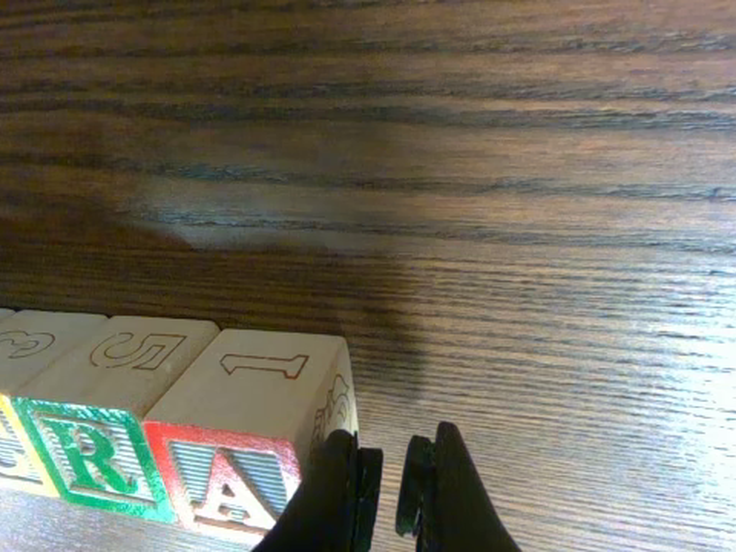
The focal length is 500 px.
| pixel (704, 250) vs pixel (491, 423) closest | pixel (704, 250) |
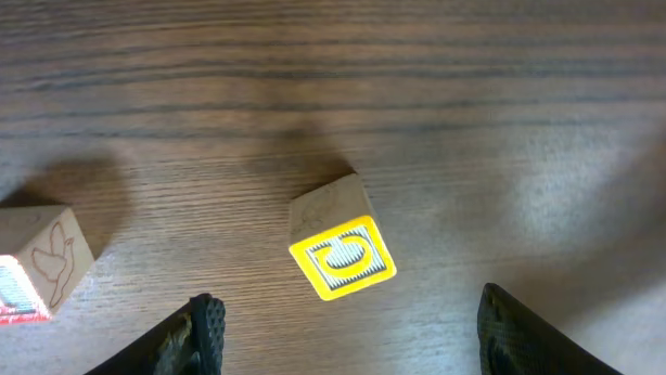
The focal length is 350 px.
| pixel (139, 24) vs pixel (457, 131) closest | pixel (139, 24) |
